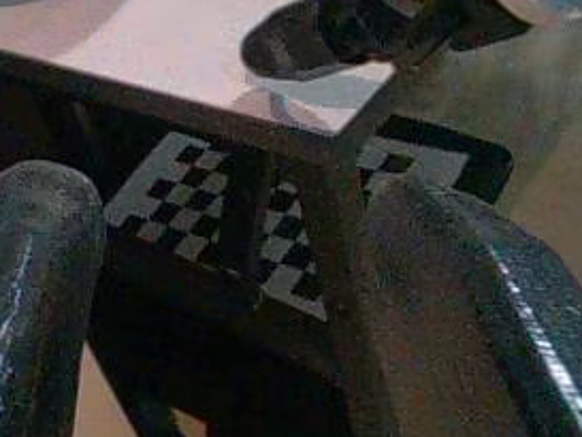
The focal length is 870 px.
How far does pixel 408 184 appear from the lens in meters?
0.097

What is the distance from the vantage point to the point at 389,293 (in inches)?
3.97

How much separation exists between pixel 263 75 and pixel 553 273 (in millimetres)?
264

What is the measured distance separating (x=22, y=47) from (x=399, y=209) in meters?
0.341

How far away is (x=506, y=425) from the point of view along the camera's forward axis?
7.0 cm

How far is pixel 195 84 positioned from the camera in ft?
1.140

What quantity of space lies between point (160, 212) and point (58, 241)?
0.876 meters

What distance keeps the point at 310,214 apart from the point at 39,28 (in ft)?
0.539

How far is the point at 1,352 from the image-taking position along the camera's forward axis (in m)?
0.065

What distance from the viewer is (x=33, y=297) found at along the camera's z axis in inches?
2.79

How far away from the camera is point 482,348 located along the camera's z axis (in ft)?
0.241

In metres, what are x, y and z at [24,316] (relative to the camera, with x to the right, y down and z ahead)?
(-0.021, 0.008, 0.068)

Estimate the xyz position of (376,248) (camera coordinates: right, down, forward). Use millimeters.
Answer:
(10, 3, 104)

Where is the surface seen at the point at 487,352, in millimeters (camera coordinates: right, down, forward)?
(15, 10, 72)

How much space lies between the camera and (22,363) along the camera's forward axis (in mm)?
66

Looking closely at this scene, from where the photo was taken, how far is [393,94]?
325 millimetres

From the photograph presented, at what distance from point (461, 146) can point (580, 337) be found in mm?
882

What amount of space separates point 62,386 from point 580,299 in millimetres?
45
